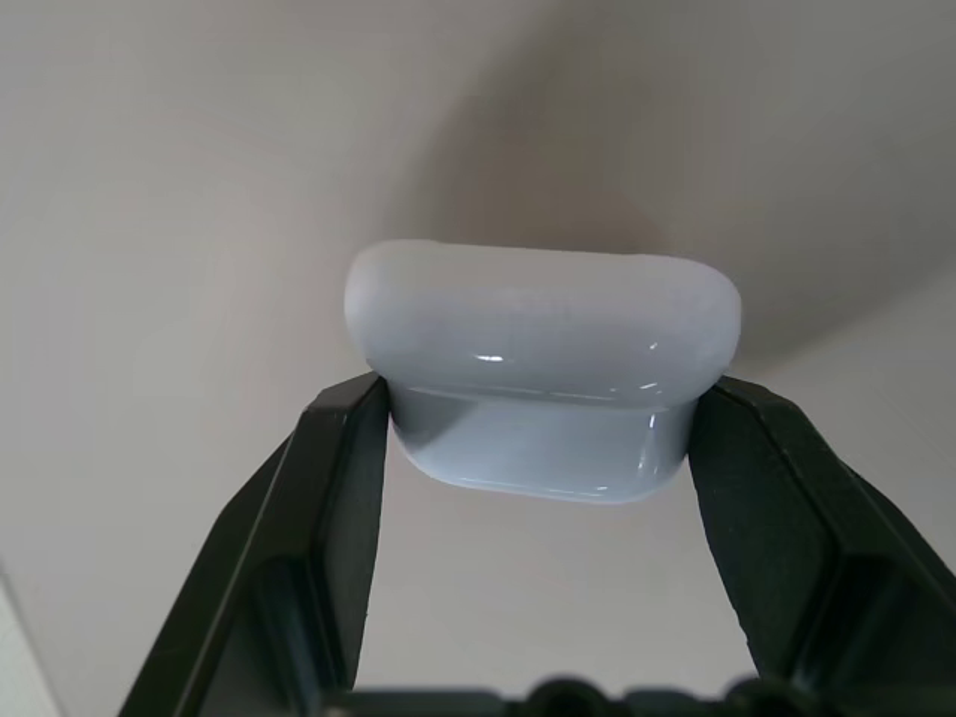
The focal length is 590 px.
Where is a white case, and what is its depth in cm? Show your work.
Position in the image: (541, 369)
Edges: (368, 363), (713, 384)
Apparent size = √((713 − 368)² + (384 − 363)²) = 346 px
Physical size ≈ 4.9 cm
Depth = focal length × physical size / apparent size = 590 × 4.9 / 346 = 8.4 cm
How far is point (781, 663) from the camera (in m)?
0.07
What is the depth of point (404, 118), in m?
0.10
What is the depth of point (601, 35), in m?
0.08
